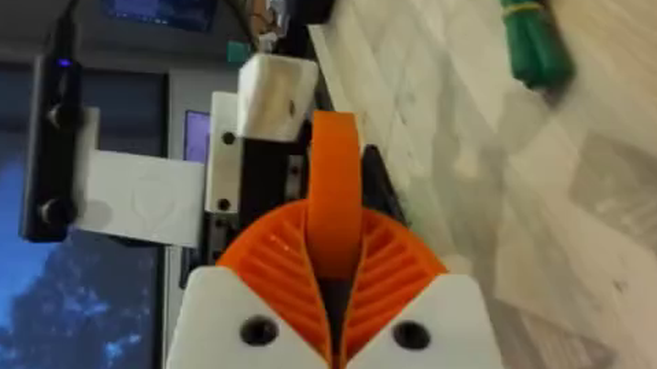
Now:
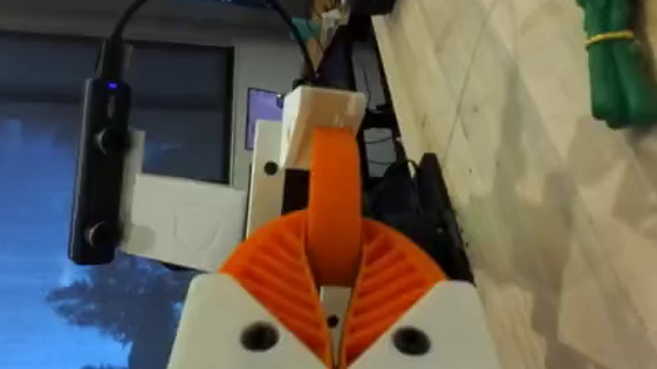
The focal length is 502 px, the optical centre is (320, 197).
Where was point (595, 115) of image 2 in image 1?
[515, 77]
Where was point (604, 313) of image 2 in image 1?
[535, 260]
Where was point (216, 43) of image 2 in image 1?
[150, 69]
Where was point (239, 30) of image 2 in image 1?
[174, 57]
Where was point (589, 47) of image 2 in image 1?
[505, 20]
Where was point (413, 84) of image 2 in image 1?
[351, 86]
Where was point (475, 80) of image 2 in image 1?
[409, 72]
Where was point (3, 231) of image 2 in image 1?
out of view
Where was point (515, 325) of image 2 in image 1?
hidden
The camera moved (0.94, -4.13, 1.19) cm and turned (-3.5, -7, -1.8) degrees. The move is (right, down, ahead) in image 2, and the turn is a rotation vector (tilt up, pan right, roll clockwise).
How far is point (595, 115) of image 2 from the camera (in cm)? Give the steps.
Same point in image 1: (515, 77)
Lens distortion: small
With the camera's turn undone = (515, 77) rotated by (3.5, 7, 1.8) degrees = (598, 44)
Shift in y = 44 - 115 = -71 px
Pixels from centre = 44 - 197 = -153 px
Depth = (focal length · move down - pixels from centre · move ahead) / shift = (502 · (-4.13) - (-153) · 1.19) / (-71) = (-2073.26 - (-182.07)) / (-71) = -1891.19 / (-71) = 26.6 cm
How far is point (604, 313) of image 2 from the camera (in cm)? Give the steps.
Same point in image 1: (535, 260)
Lens distortion: small
With the camera's turn undone = (535, 260) rotated by (3.5, 7, 1.8) degrees = (609, 240)
Shift in y = 240 - 313 = -73 px
Pixels from centre = 240 - 197 = 43 px
Depth = (focal length · move down - pixels from centre · move ahead) / shift = (502 · (-4.13) - 43 · 1.19) / (-73) = (-2073.26 - 51.17) / (-73) = -2124.43 / (-73) = 29.1 cm
